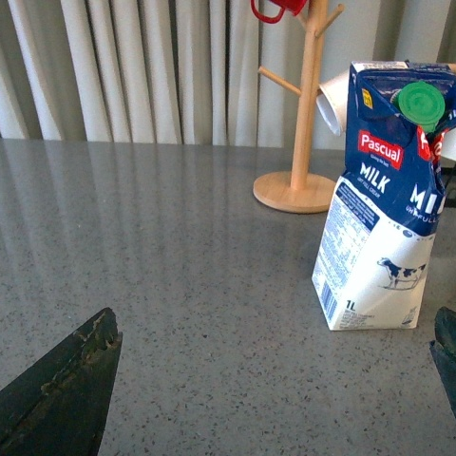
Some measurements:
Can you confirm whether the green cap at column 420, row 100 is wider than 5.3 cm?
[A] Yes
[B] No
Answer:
B
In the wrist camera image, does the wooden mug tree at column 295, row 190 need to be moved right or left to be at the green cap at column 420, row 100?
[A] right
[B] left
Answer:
A
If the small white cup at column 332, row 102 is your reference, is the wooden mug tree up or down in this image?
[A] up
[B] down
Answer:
B
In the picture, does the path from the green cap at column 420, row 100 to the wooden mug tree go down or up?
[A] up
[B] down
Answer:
B
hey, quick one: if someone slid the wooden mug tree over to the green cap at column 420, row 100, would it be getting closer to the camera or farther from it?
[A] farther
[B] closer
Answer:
B
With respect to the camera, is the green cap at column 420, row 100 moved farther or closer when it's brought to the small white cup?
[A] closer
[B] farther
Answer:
B
